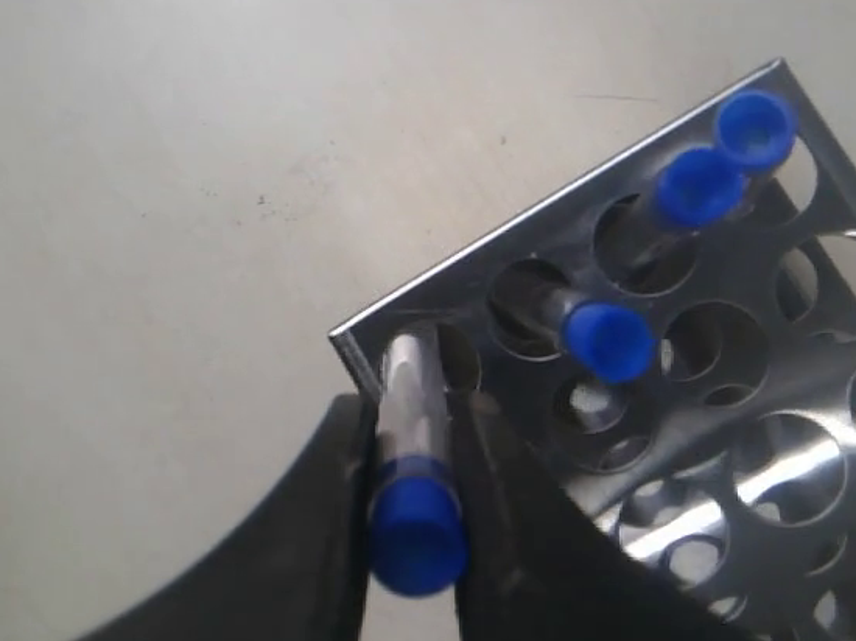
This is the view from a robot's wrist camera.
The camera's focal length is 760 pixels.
In camera coordinates, the blue-capped tube near <696, 190> has a depth of 12.6 cm.
